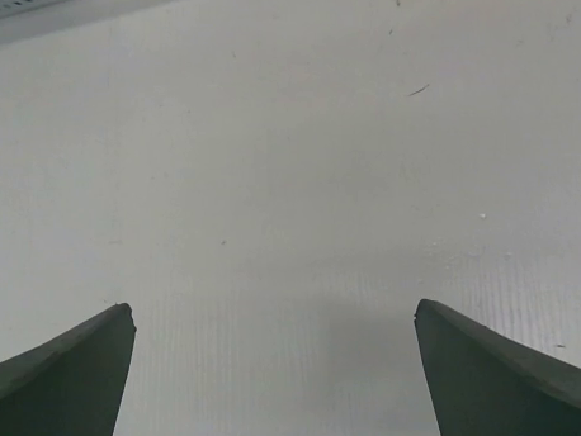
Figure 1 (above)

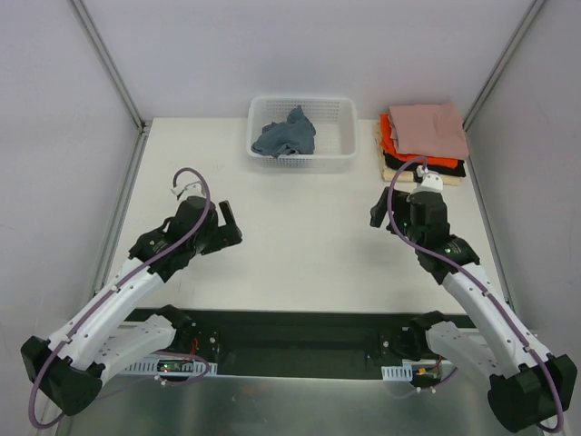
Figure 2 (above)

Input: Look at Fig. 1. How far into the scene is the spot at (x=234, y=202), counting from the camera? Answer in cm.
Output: 33.7
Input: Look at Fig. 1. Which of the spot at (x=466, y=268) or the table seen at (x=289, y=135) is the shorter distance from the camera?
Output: spot at (x=466, y=268)
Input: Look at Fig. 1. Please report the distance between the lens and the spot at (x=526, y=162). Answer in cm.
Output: 29.8
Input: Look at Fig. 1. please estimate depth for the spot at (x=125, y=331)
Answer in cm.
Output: 14.0
